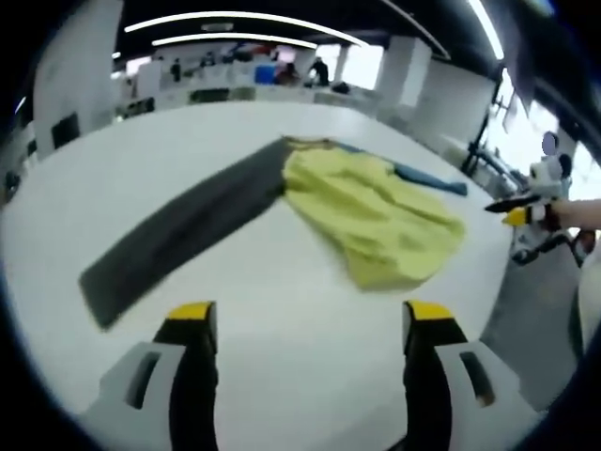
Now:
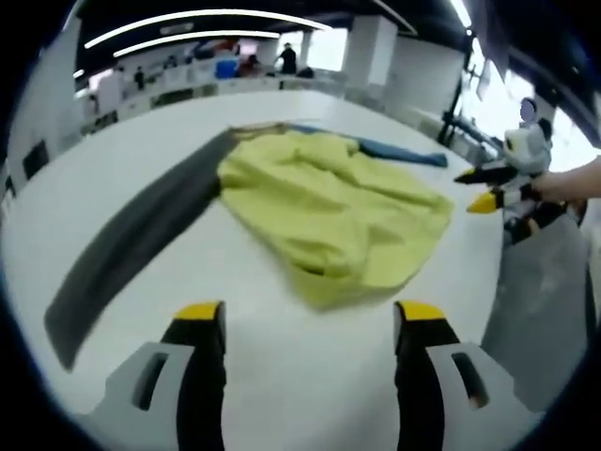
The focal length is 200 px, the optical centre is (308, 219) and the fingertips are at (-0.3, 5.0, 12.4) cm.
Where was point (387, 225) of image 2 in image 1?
[414, 236]
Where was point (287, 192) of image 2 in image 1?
[340, 199]
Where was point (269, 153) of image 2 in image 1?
[324, 166]
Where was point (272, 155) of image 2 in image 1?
[326, 168]
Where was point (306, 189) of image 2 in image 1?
[356, 199]
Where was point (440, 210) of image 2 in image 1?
[456, 231]
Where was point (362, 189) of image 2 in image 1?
[396, 206]
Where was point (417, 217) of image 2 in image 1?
[437, 233]
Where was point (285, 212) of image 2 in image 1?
[339, 215]
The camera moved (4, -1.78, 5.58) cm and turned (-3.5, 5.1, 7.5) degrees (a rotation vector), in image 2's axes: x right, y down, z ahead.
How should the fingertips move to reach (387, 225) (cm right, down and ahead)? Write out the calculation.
Same point in image 1: (414, 236)
Lens distortion: small
With the camera's turn undone = (414, 236) rotated by (3.5, -5.1, -7.5) degrees = (393, 211)
Shift in y = 211 - 225 = -14 px
Pixels from centre = 211 - 219 = -8 px
Depth = (focal length × move down - pixels from centre × move ahead) / shift = (200 × (-1.78) - (-8) × 5.58) / (-14) = (-356 - (-44.64)) / (-14) = -311.36 / (-14) = 22.2 cm
Right of the camera ≈ 9.3 cm
Down from the camera ≈ 0.7 cm
Offset = (right, down, depth) - fingertips = (9.3, 0.7, 22.2) - (-0.3, 5.0, 12.4) = (9.6, -4.3, 9.8) cm
Between the fingers? no
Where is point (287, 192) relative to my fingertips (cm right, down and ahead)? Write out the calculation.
Same point in image 1: (340, 199)
Lens distortion: small
With the camera's turn undone = (340, 199) rotated by (3.5, -5.1, -7.5) degrees = (319, 184)
Shift in x = 319 - 287 = 32 px
Pixels from centre = 319 - 308 = 11 px
Depth = (focal length × move right - pixels from centre × move ahead) / shift = (200 × 4 - 11 × 5.58) / 32 = (800 - 61.38) / 32 = 738.62 / 32 = 23.1 cm
Right of the camera = (x - centre x) × depth / focal length = (287 - 308) × 23.1 / 200 = -2.4 cm
Down from the camera = (y - centre y) × depth / focal length = (192 - 219) × 23.1 / 200 = -3.1 cm
Offset = (right, down, depth) - fingertips = (-2.4, -3.1, 23.1) - (-0.3, 5.0, 12.4) = (-2.1, -8.1, 10.7) cm
Between the fingers? no
